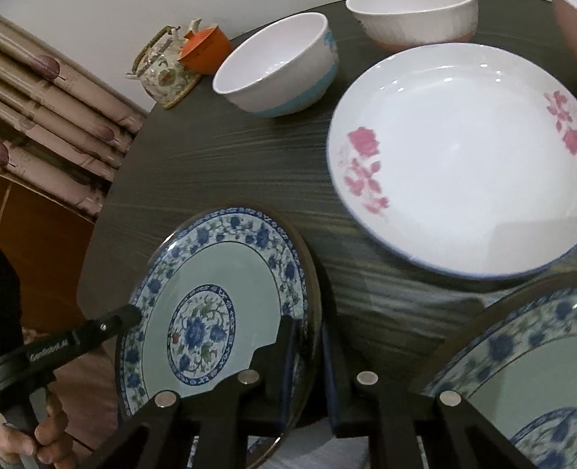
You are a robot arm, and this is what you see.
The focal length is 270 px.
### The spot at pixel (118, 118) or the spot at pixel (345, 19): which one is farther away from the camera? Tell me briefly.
Probably the spot at pixel (118, 118).

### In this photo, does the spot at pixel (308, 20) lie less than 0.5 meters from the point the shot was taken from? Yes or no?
Yes.

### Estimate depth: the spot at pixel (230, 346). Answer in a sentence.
That's 0.158 meters.

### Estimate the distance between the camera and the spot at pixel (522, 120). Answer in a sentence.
The camera is 0.107 meters from the spot at pixel (522, 120).

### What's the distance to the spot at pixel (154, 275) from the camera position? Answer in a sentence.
The depth is 0.212 meters.

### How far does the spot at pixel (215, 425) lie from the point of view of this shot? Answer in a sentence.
I'd say 0.054 meters.

